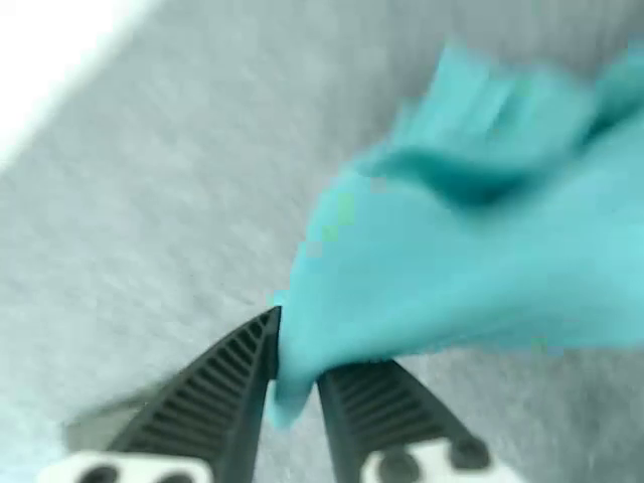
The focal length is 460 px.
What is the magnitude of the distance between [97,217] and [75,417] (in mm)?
148

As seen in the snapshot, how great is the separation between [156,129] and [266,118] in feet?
0.257

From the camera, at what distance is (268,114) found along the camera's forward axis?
0.292 m

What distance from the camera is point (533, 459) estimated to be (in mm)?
268

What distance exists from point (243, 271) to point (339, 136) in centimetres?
10.8

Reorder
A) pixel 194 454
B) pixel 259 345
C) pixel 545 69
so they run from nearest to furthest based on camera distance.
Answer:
pixel 194 454 → pixel 259 345 → pixel 545 69

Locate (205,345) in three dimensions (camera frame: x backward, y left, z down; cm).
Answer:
(-30.6, 7.2, 7.2)

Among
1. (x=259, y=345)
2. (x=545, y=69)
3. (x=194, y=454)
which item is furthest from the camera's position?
(x=545, y=69)

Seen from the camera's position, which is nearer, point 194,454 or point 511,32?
point 194,454

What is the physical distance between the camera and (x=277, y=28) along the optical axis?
0.930 ft

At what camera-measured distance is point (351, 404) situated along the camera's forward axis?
9.8 cm

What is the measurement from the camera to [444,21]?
0.260 meters

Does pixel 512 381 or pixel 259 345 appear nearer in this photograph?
pixel 259 345

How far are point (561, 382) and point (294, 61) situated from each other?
0.246 metres

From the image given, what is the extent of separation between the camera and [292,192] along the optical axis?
29.1cm

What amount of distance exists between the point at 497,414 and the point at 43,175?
1.132 ft

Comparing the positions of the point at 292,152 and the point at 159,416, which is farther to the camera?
the point at 292,152

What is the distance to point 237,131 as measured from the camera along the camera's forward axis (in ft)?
0.976

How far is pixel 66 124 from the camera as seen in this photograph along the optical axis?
327 millimetres

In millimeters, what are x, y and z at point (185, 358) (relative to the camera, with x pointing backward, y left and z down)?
(-309, 86, 81)

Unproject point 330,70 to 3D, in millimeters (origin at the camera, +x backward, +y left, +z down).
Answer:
(-276, -10, -101)

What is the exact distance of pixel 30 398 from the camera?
346mm

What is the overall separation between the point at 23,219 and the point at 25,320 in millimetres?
76
